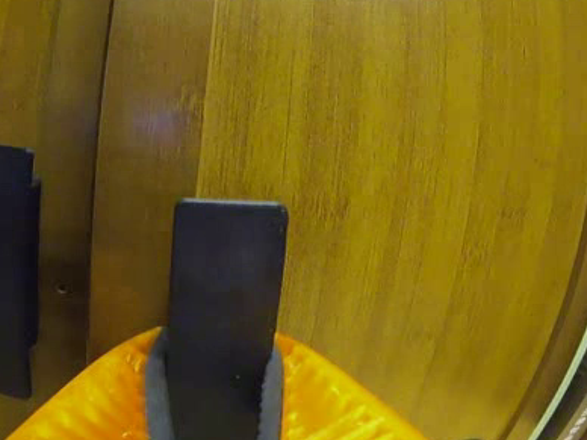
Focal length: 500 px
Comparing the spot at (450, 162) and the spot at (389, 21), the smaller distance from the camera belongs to the spot at (389, 21).
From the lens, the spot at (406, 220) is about 20 cm away.
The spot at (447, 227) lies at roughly 21 cm from the camera.
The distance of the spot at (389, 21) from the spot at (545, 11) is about 10 cm.
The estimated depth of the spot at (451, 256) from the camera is 22 cm.
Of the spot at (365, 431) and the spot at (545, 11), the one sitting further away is the spot at (545, 11).
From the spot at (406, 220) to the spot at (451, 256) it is 4 cm.
